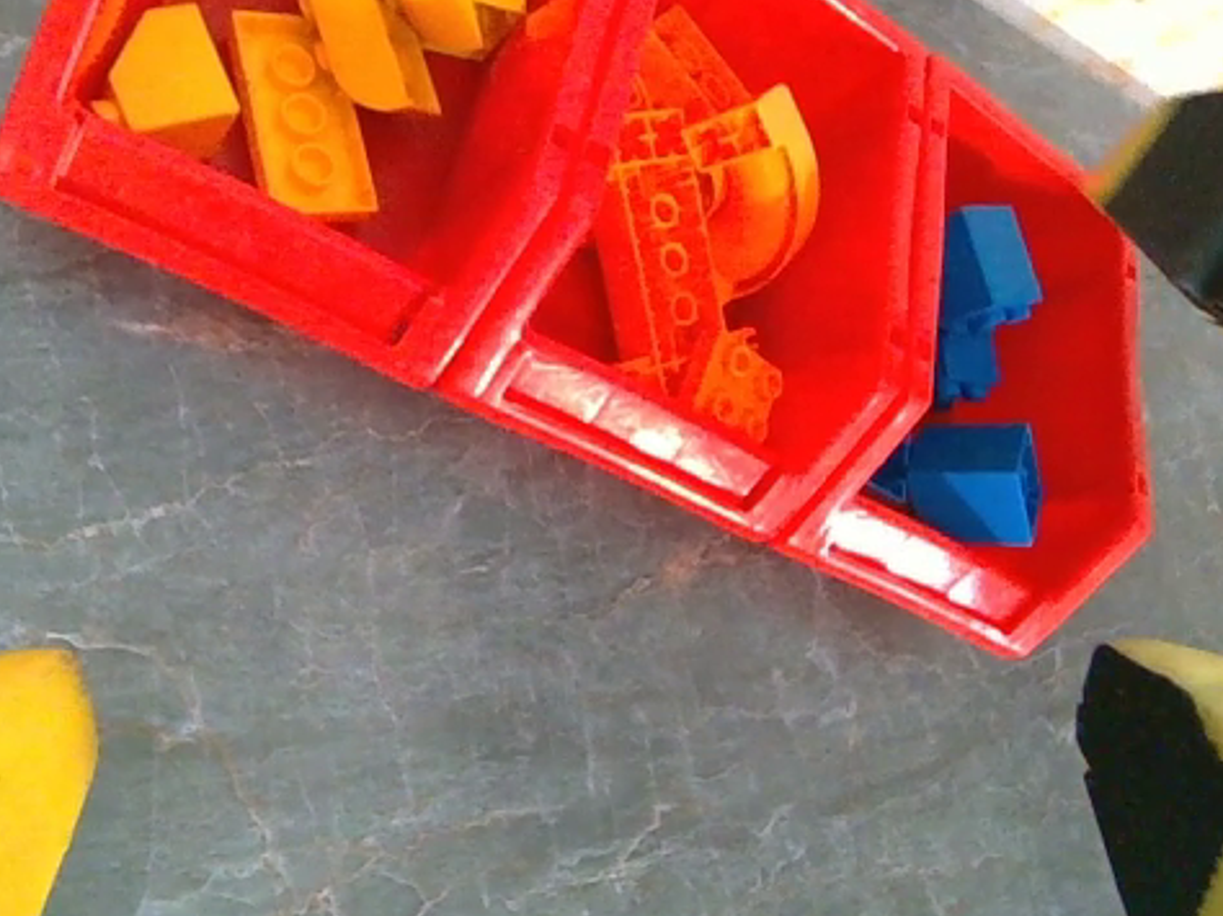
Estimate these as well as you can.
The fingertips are 18.9 centimetres off the tabletop.
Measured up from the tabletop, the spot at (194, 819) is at 0.0 centimetres.
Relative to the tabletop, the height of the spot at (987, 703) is 0.0 centimetres.
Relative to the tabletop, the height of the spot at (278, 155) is 1.7 centimetres.
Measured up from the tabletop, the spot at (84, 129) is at 4.6 centimetres.
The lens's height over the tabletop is 27.4 centimetres.
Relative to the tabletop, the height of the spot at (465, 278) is 5.6 centimetres.
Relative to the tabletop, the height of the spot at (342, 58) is 3.0 centimetres.
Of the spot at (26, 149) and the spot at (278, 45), the spot at (26, 149) is higher.
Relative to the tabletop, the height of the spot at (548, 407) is 3.7 centimetres.
